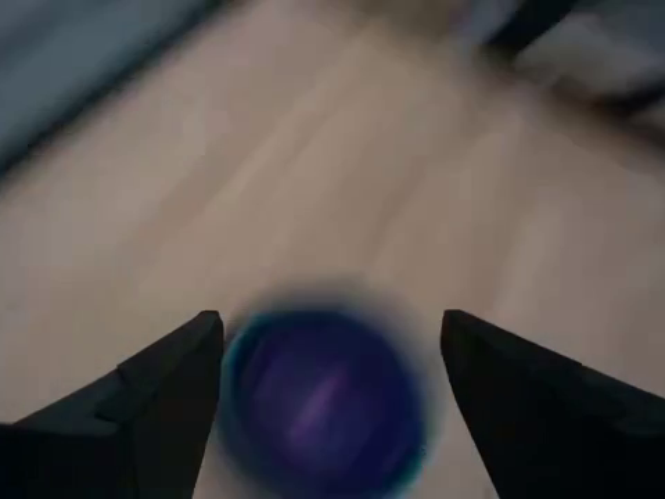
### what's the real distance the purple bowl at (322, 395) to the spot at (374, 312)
That's roughly 4.7 inches.

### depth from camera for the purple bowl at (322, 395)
I'd say 12.6 inches.

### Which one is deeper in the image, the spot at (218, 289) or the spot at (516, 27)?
Farther: the spot at (516, 27)

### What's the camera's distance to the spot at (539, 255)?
19.4 inches.

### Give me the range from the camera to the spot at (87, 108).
About 17.6 inches.

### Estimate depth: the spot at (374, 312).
I'd estimate 16.5 inches.

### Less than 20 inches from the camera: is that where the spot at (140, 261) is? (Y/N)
Y

